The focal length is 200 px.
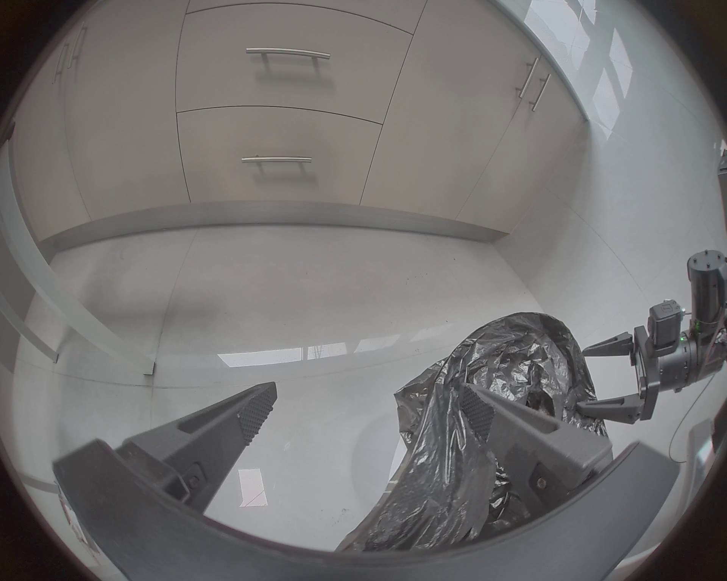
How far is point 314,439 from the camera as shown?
26.1cm

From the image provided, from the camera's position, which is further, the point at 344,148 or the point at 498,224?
the point at 498,224

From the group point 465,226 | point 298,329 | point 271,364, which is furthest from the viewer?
point 465,226

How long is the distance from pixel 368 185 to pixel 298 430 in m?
0.56

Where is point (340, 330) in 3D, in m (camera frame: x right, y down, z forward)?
(-0.047, 0.082, 0.401)

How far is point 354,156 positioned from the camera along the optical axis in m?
0.41

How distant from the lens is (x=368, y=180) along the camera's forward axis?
47.6 centimetres

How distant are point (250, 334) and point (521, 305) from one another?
907mm

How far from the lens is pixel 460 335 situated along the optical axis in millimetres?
475

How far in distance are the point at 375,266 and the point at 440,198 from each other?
318 millimetres

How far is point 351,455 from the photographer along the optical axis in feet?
0.84

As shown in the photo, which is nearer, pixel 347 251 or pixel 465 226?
pixel 347 251

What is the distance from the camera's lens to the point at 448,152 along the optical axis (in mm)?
448

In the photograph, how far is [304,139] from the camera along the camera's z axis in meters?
0.35

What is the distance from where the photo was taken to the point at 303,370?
0.33 metres

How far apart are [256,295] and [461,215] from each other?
0.71 meters

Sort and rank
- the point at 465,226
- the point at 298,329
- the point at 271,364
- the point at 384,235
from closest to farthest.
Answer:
1. the point at 271,364
2. the point at 298,329
3. the point at 384,235
4. the point at 465,226

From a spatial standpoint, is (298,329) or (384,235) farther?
(384,235)

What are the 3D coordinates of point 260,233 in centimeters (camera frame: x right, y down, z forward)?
(-30.0, -16.5, 51.7)

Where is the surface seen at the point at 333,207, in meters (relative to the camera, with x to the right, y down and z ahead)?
(-0.091, -0.254, 0.569)

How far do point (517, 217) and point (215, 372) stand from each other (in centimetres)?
117.1

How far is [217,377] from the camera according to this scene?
27.2cm

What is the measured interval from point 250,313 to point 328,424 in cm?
26.2
